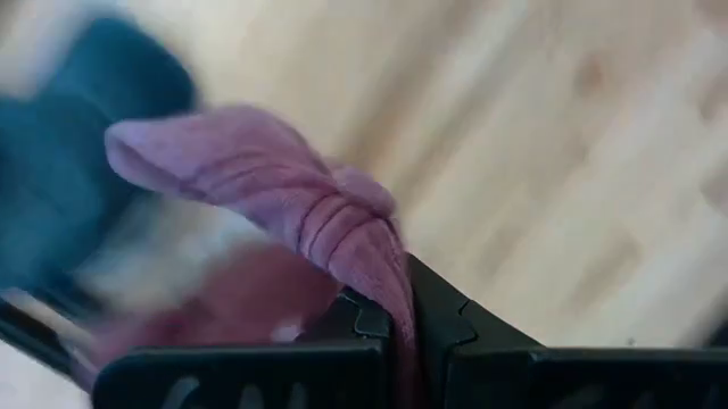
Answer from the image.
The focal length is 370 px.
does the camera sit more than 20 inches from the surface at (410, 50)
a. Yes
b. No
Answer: b
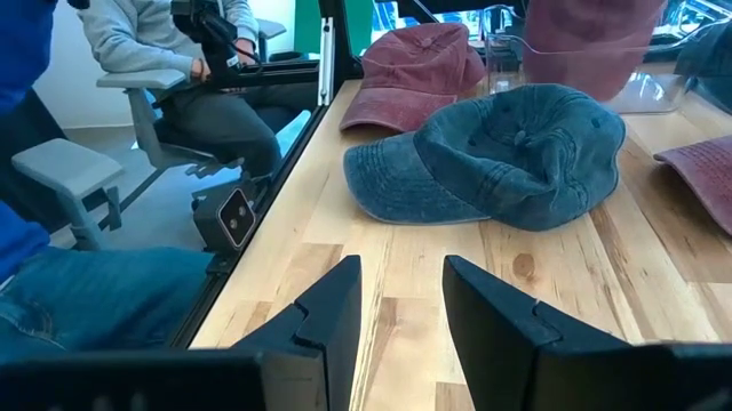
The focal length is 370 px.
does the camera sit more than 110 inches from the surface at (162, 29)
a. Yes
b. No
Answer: b
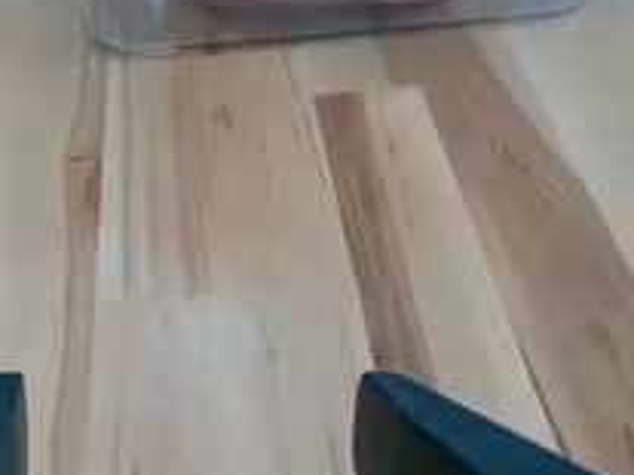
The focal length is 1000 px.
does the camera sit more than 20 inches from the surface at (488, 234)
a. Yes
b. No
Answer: b
